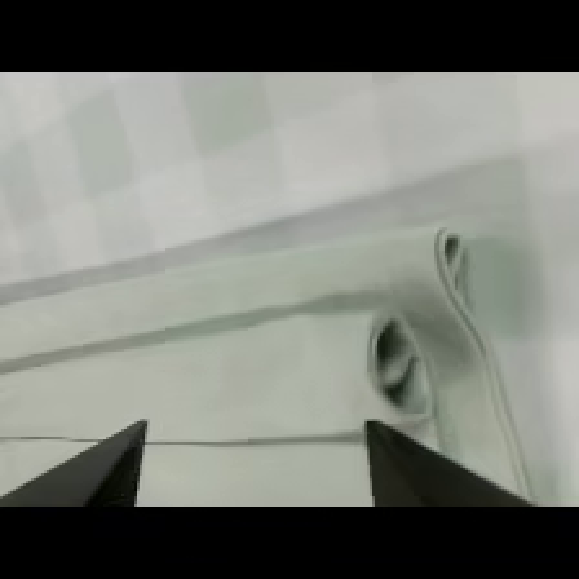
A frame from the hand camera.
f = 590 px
- depth reading for point (x=420, y=466): 15.6cm
- point (x=283, y=148) → point (x=89, y=456) length: 12.1cm
- point (x=283, y=148) depth: 20.7cm
- straight-line distance point (x=288, y=125) to point (x=463, y=161): 6.4cm
